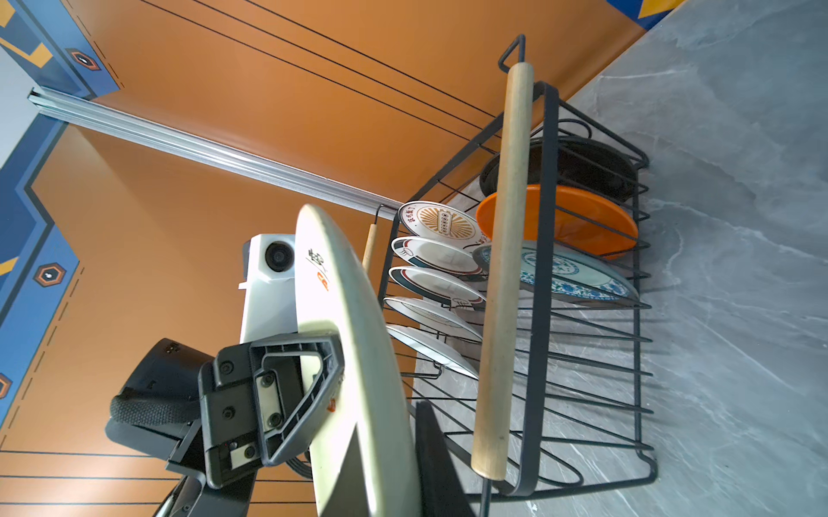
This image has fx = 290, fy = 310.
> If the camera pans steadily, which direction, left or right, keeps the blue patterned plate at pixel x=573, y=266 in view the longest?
right
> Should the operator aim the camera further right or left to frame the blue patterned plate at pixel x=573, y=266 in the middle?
right
